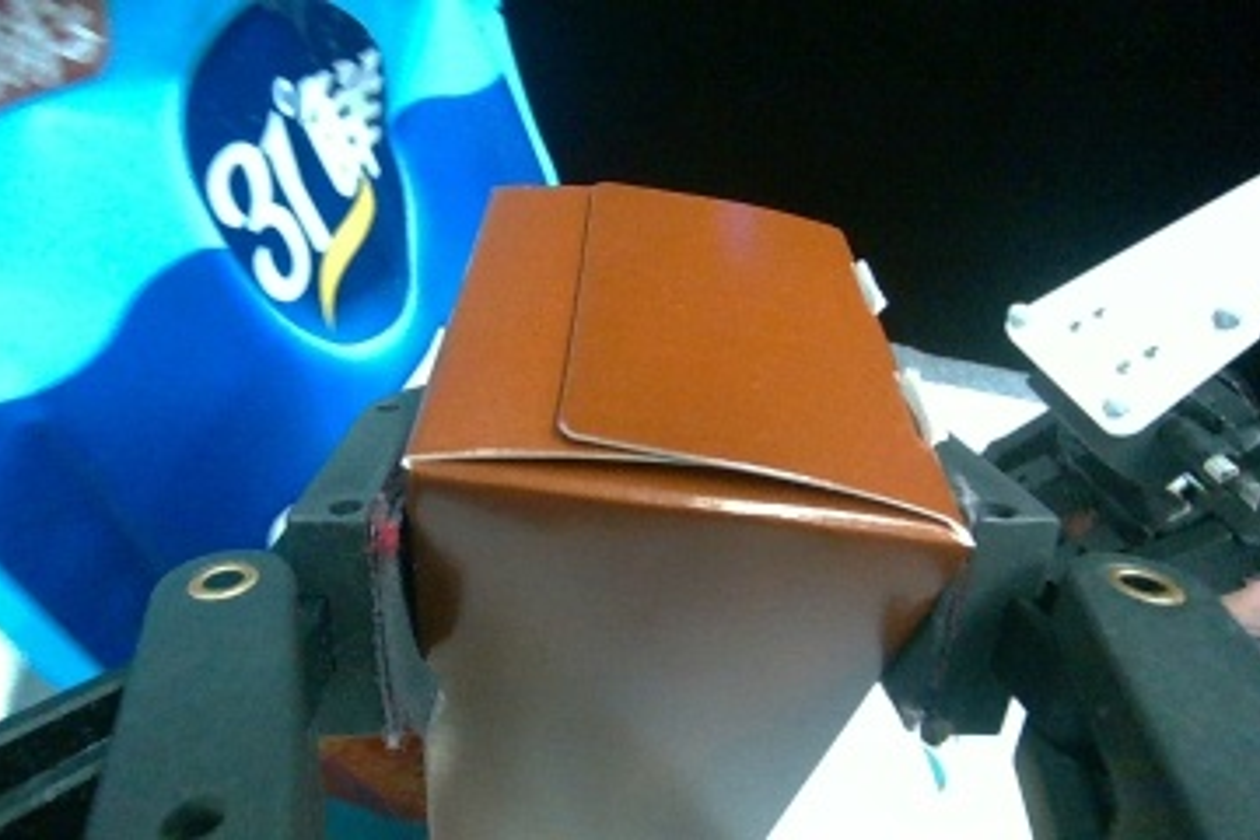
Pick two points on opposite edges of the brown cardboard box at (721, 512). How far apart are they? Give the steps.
True size ≈ 5.3 cm
Edges: (411, 512), (953, 512)
Size in the image = 953 − 411 = 542 px
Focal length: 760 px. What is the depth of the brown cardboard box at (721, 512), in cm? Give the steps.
Depth = focal length × true size ÷ size in the image = 760 × 5.3 ÷ 542 = 7.4 cm
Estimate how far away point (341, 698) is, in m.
0.081
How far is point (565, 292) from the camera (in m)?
0.098
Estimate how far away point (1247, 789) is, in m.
0.050
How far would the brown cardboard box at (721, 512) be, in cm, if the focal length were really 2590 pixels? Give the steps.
Depth = focal length × true size ÷ size in the image = 2590 × 5.3 ÷ 542 = 25.3 cm
